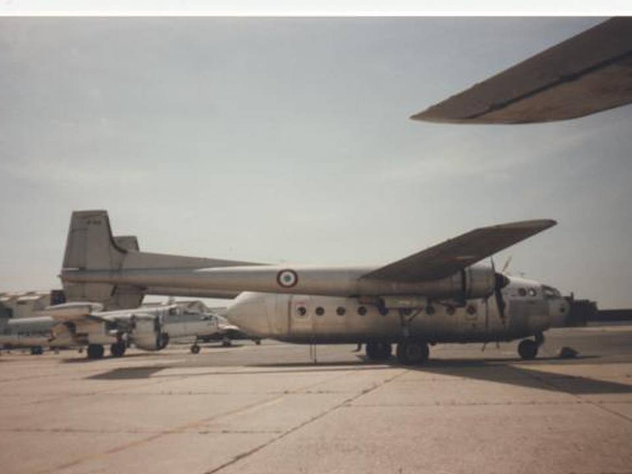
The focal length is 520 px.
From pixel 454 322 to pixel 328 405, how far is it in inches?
461

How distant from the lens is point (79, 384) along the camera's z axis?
46.5ft

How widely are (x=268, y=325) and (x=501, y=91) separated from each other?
16337mm

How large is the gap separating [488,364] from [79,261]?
1479cm

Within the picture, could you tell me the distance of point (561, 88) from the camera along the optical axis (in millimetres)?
5180

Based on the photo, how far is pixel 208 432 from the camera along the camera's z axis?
7.02 metres

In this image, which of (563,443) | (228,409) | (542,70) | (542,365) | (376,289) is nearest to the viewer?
(542,70)

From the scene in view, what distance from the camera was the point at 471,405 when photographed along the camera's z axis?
27.8 feet

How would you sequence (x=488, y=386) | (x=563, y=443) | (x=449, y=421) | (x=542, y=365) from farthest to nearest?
1. (x=542, y=365)
2. (x=488, y=386)
3. (x=449, y=421)
4. (x=563, y=443)

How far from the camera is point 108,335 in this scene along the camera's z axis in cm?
3014

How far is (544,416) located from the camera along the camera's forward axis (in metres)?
7.36

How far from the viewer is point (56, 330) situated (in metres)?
29.9

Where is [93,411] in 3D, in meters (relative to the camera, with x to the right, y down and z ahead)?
(-3.96, 3.11, 9.21)

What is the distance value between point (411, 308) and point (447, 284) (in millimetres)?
1522

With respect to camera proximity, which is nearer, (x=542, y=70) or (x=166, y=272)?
(x=542, y=70)

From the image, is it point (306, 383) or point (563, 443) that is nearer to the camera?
point (563, 443)

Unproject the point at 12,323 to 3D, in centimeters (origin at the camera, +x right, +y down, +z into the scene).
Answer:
(-2562, 732, 4372)

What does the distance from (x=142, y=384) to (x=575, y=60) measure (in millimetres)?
12436

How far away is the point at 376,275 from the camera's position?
59.6 feet

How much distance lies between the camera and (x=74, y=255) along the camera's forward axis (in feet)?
62.0

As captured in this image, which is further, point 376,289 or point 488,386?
point 376,289

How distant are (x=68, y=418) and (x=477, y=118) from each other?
25.9 ft

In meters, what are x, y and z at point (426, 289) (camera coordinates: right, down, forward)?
(3.92, 1.89, 18.41)
